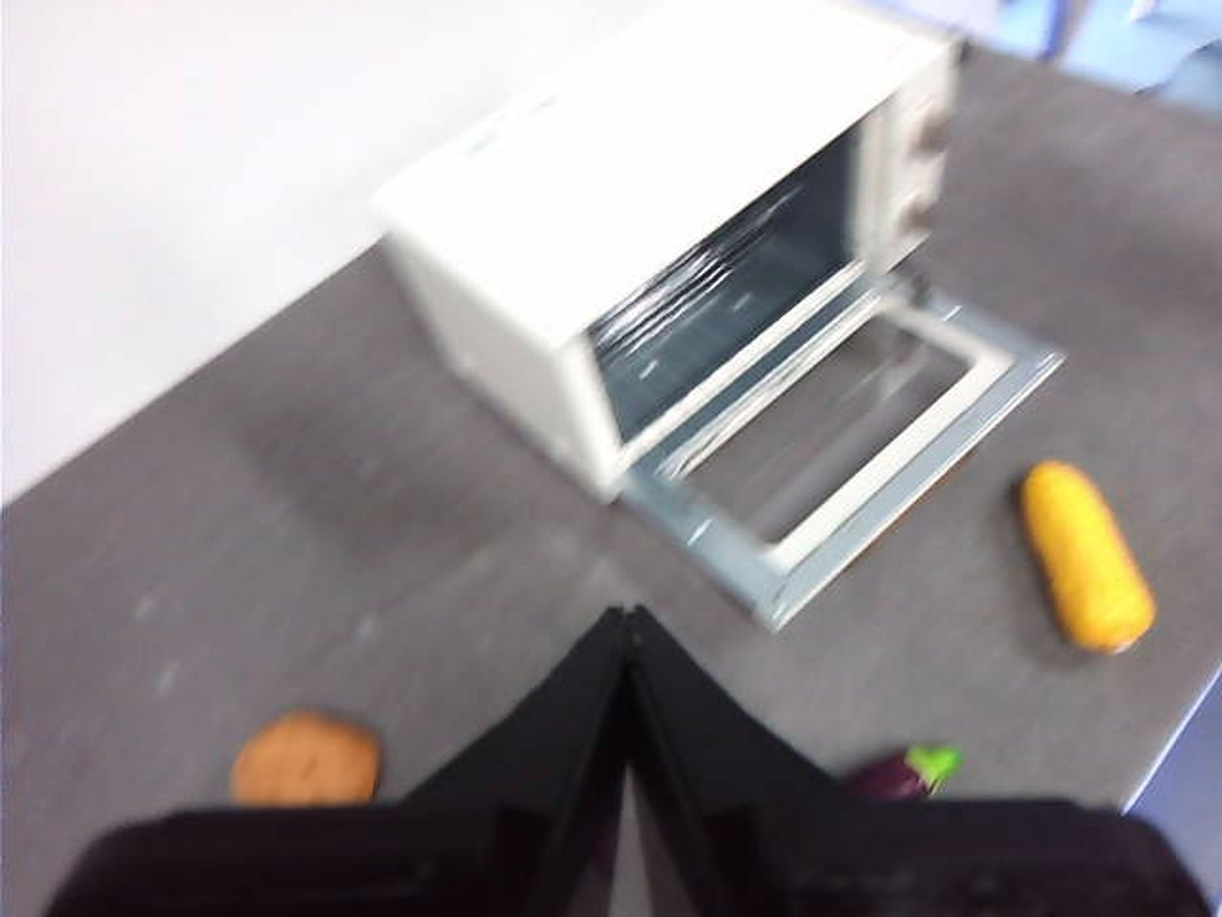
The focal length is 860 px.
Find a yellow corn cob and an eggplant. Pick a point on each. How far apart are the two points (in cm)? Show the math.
Yellow corn cob: pixel (1096, 583), depth ~ 51.8 cm
Eggplant: pixel (909, 774), depth ~ 48.5 cm
Gap across the image ~ 15.9 cm
Depth gap = 51.8 - 48.5 = 3.3 cm
Distance = sqrt(gap across the image**2 + depth gap**2) = sqrt(15.9**2 + 3.3**2) = 16.2 cm
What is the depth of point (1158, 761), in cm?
49.6
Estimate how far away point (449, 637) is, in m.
0.610
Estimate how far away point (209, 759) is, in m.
0.586
